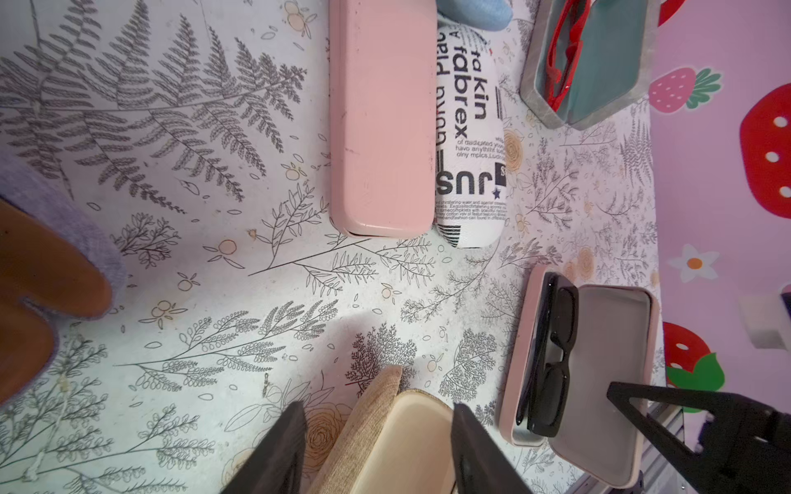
whats the distance gripper tips -> the open beige case seen at (x=407, y=436)
Round it.
Looks like 13 cm.

